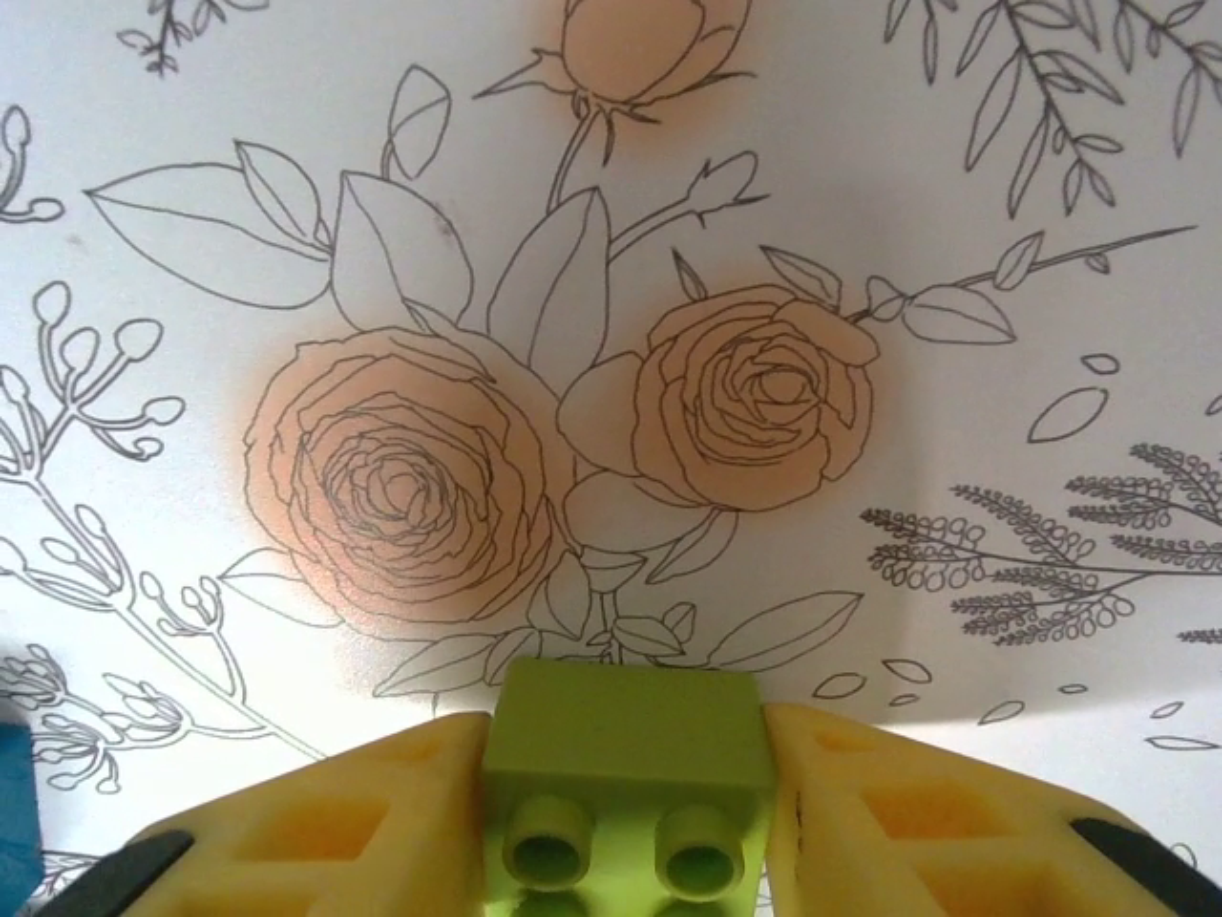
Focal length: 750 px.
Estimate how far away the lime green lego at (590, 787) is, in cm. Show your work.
True size ≈ 3.2 cm
Endpoints: (484, 787), (774, 787)
Size in pixels = 774 − 484 = 290 px
Depth = focal length × true size / size in pixels = 750 × 3.2 / 290 = 8.3 cm
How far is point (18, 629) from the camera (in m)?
0.099
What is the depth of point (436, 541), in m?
0.090
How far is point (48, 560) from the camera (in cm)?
9.4
